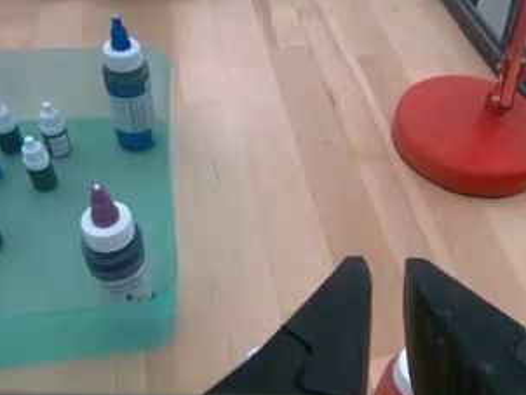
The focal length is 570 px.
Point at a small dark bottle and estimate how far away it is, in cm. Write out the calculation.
Pixel: (37, 159)
Edge pixels: (26, 136), (48, 189)
Span in pixels = √((48 − 26)² + (189 − 136)²) = 57 px
Physical span ≈ 4.5 cm
Depth = focal length × physical span ÷ span in pixels = 570 × 4.5 ÷ 57 = 45.0 cm
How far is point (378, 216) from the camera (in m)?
0.466
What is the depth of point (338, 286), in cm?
9.2
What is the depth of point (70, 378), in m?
0.347
